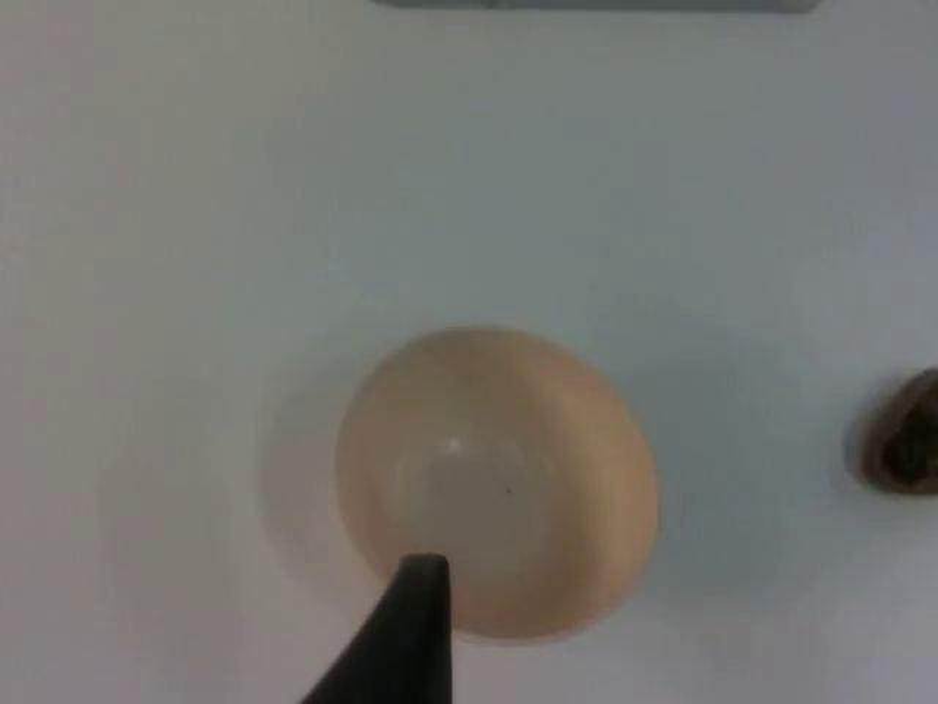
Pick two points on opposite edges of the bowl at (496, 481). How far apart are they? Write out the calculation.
True span ≈ 16.2 cm
Edges: (357, 390), (641, 572)
Span in the image = sqrt((641 - 357)^2 + (572 - 390)^2) = 337 px
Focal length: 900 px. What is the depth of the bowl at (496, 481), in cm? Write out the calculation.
Depth = focal length * true span / span in the image = 900 * 16.2 / 337 = 43.3 cm
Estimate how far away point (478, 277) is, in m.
0.518
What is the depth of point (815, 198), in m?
0.618
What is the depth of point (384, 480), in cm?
44.5
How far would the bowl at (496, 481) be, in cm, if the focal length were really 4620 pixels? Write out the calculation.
Depth = focal length * true span / span in the image = 4620 * 16.2 / 337 = 222.1 cm
